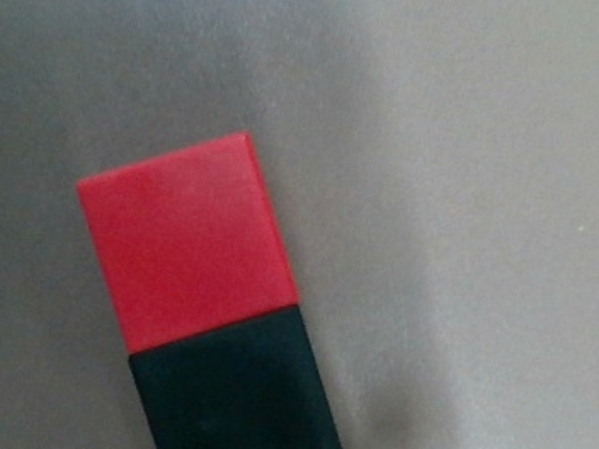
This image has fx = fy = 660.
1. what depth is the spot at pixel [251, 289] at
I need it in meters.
0.124 meters.
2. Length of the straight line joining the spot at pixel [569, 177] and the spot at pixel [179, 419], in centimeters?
11.1 centimeters.
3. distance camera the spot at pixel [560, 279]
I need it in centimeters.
16.3 centimeters.
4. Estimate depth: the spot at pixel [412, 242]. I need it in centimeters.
16.2 centimeters.
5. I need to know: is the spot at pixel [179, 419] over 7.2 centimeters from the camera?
Yep.
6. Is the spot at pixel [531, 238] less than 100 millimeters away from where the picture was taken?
Nope.
